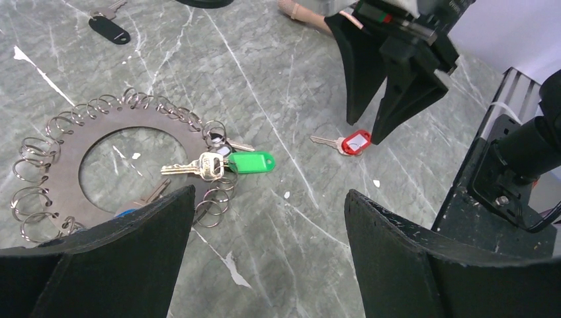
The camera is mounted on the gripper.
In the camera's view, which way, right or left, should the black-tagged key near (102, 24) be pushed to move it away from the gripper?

left

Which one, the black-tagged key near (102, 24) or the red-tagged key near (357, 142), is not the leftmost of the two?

the red-tagged key

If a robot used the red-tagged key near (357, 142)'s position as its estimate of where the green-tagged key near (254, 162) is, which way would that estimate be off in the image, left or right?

right

